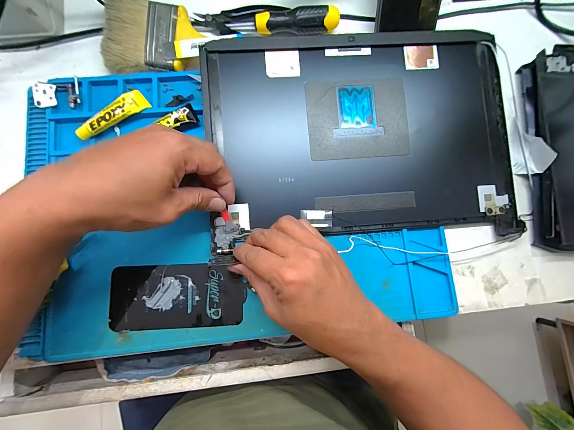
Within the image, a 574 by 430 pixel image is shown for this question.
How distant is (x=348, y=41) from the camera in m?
0.316

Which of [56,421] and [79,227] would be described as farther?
[56,421]

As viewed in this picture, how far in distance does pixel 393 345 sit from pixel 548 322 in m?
1.180

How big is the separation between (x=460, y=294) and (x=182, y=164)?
1.088ft

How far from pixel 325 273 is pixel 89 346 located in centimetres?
26.6

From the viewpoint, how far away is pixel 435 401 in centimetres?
23.9

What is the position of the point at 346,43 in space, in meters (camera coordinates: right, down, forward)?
(0.072, -0.207, 0.316)

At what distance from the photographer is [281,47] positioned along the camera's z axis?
31.4cm

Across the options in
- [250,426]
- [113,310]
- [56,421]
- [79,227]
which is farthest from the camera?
[56,421]

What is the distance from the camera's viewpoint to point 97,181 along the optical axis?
17.7 centimetres

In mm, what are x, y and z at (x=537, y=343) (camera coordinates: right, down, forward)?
(957, 492, 1001)

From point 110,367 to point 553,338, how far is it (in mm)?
1370

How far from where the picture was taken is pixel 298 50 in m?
0.314

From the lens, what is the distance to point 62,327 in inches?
11.01

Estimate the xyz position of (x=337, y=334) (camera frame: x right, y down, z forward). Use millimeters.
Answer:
(43, 100, 219)

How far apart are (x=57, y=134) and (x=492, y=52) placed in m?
0.543

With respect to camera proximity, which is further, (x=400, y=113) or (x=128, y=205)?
(x=400, y=113)

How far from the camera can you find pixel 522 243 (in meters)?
0.318

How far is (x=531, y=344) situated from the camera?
101.6 cm

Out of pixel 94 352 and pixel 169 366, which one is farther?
pixel 169 366

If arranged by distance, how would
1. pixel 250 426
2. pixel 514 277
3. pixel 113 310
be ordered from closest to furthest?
1. pixel 250 426
2. pixel 113 310
3. pixel 514 277

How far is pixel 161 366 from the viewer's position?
1.063ft

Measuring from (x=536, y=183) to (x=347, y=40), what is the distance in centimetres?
29.0
